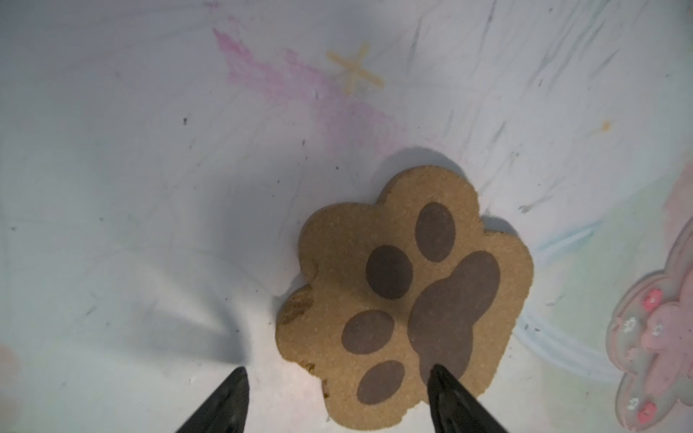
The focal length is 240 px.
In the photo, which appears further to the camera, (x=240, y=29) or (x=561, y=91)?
(x=561, y=91)

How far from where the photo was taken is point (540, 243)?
0.129m

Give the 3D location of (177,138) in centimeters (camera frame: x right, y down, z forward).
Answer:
(-5.5, -2.9, 8.2)

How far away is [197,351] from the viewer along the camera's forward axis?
9.7 cm

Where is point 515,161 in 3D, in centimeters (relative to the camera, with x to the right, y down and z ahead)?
(8.4, -3.0, 11.6)

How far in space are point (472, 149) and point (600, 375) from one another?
0.179 meters

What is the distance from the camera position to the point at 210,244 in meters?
0.091

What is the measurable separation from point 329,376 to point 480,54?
14.6 cm

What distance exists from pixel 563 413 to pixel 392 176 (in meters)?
0.195

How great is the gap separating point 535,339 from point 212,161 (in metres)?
0.188

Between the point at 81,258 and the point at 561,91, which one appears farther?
the point at 561,91

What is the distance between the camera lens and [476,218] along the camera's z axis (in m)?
0.111

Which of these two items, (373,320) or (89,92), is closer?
(89,92)

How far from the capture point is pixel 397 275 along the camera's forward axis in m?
0.107

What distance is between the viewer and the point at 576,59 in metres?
0.113

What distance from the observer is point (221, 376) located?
0.101 metres

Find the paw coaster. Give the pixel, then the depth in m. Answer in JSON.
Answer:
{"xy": [405, 300], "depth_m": 0.111}

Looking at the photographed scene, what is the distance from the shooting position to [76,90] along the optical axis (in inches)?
2.90
